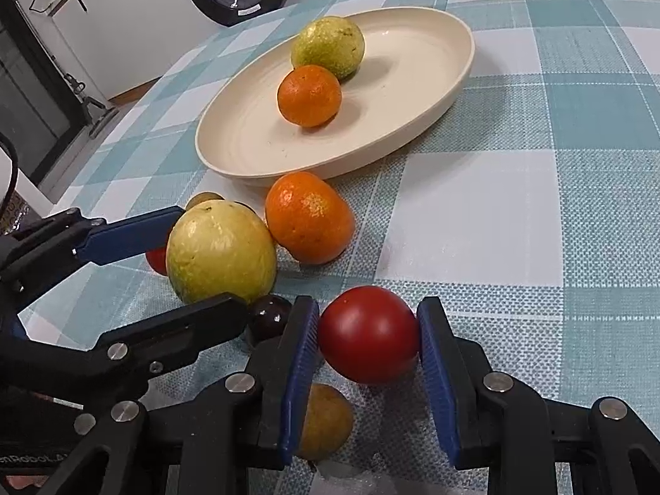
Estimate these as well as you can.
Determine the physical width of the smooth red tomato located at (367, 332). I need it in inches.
Close to 1.2 inches.

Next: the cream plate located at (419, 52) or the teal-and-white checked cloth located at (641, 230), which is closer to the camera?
The teal-and-white checked cloth is closer to the camera.

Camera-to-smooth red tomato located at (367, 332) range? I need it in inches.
About 4.3 inches.

